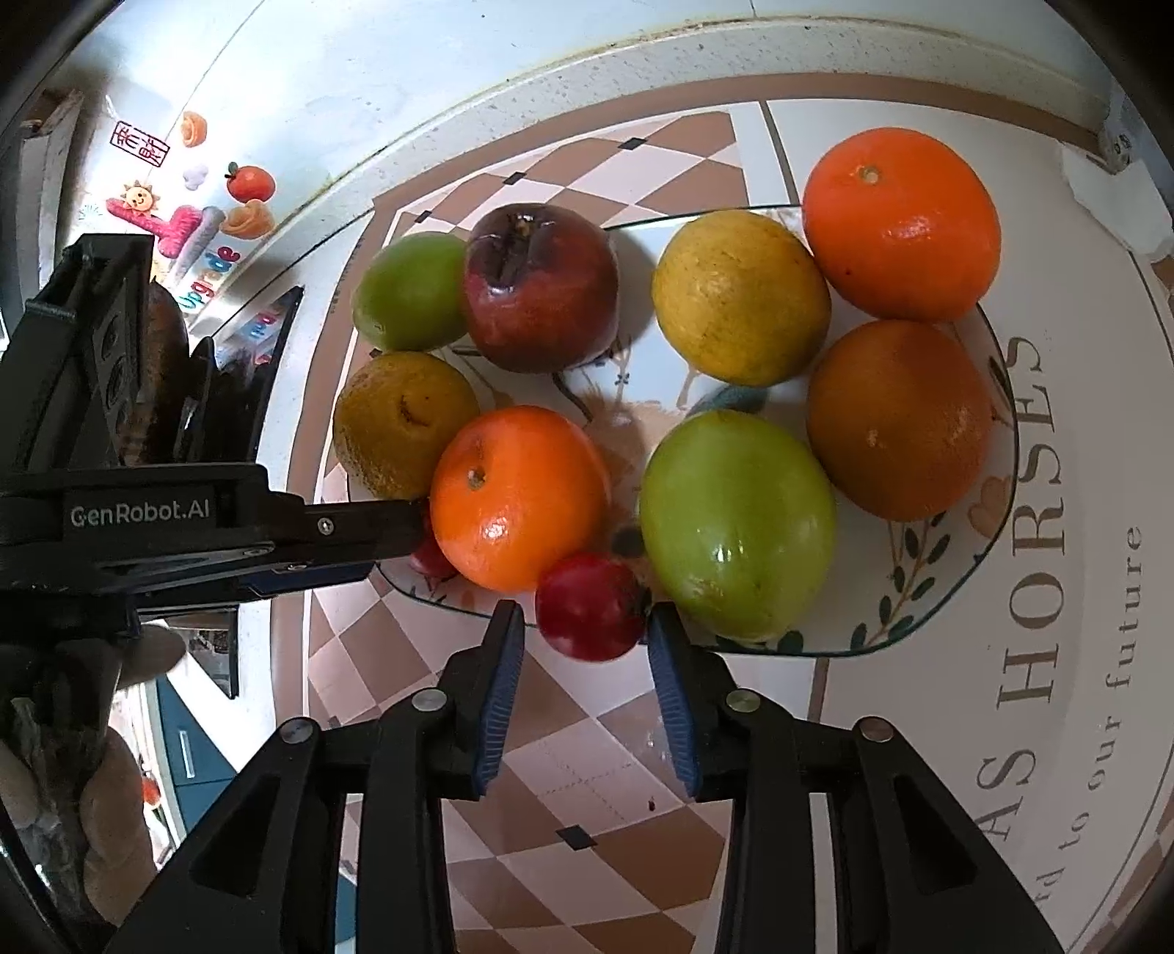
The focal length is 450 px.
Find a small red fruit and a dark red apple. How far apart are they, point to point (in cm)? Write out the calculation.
Small red fruit: pixel (591, 605), depth ~ 11.3 cm
Dark red apple: pixel (543, 287), depth ~ 13.0 cm
Difference in the image plane ~ 9.4 cm
Depth difference = 13.0 - 11.3 = 1.7 cm
Distance = sqrt(difference in the image plane**2 + depth difference**2) = sqrt(9.4**2 + 1.7**2) = 9.6 cm
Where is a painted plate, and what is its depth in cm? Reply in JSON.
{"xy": [946, 587], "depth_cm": 9.5}
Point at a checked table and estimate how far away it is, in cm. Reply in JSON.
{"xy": [587, 734], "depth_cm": 16.2}
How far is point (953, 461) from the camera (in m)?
0.080
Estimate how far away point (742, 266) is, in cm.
10.6
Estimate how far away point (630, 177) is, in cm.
20.3
